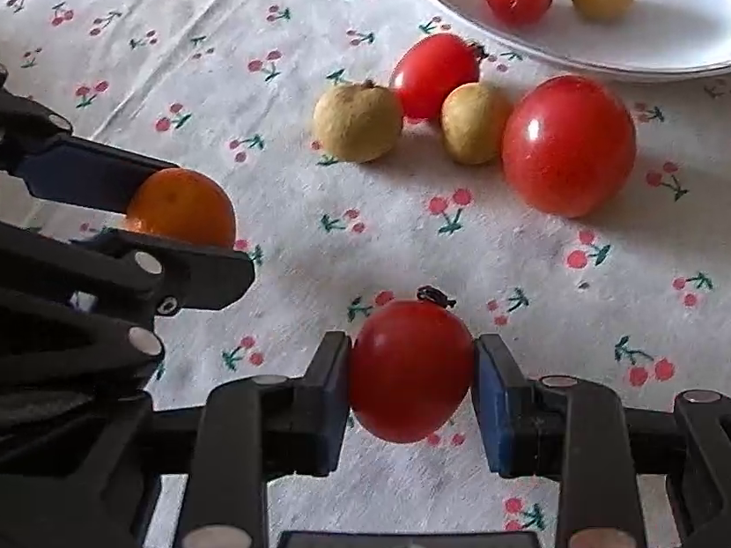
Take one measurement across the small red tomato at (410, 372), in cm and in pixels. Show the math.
Real span ≈ 2.8 cm
Edge pixels: (372, 314), (445, 423)
Apparent span = √((445 − 372)² + (423 − 314)²) = 131 px
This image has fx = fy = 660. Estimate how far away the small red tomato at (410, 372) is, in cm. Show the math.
Depth = focal length × real span / apparent span = 660 × 2.8 / 131 = 14.1 cm
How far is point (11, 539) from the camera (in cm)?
5.0
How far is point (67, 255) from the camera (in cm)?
11.3
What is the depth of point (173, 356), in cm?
18.9
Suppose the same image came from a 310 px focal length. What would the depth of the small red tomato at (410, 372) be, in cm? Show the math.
Depth = focal length × real span / apparent span = 310 × 2.8 / 131 = 6.6 cm
